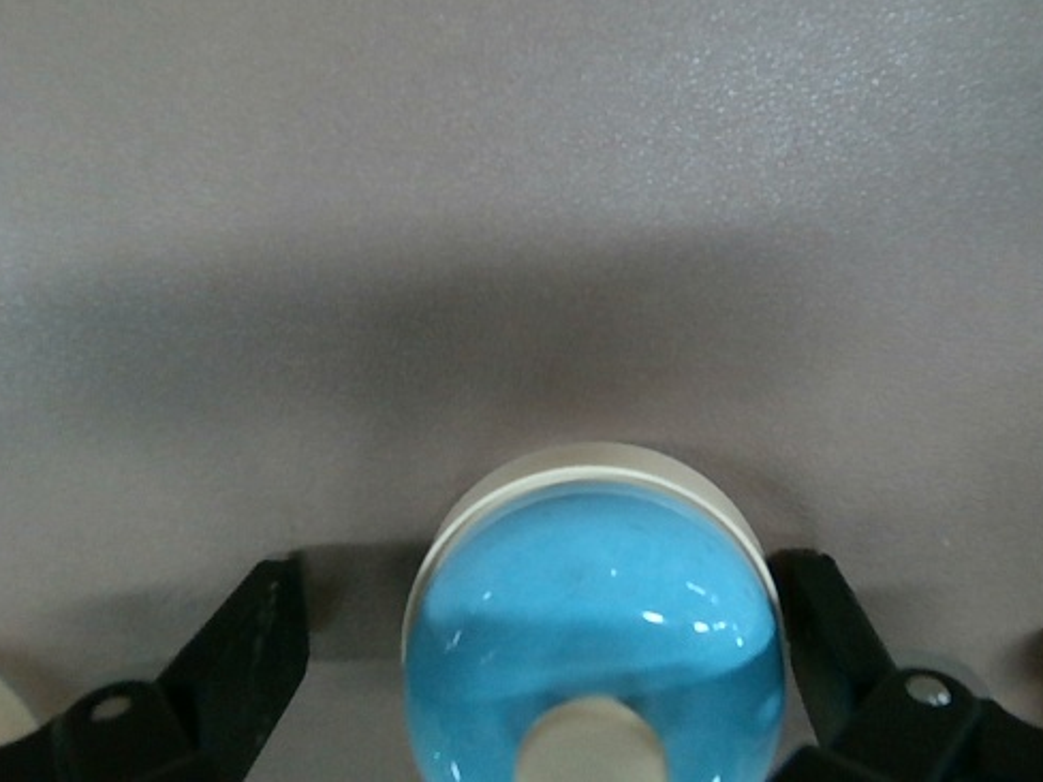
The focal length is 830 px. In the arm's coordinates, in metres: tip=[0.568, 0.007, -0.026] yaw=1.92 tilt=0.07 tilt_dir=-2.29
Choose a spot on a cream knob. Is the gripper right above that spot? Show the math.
Cream knob: at (593, 746)
Where the gripper would land: (546, 573)
Gap right in the image ≈ 0.011 m
Gap up in the image ≈ 0.001 m
Image right, in the arm's axes = (cos(yaw), sin(yaw)) = (cos(1.92), sin(1.92)) = (-0.342, 0.940)
Image up, in the arm's axes = (-sin(yaw), cos(yaw)) = (-0.940, -0.342)
Move = gap right · image right + gap up · image up = 0.011 · (-0.342, 0.940) + 0.001 · (-0.940, -0.342) = (-0.005, 0.010) m
Target = tip + move = (0.568, 0.007) + (-0.005, 0.010) = (0.563, 0.017) m
Distance to move = √((-0.005)² + 0.010²) = 0.011 m
Lined up (within 0.02 m)? 0.011 < 0.02, so yes
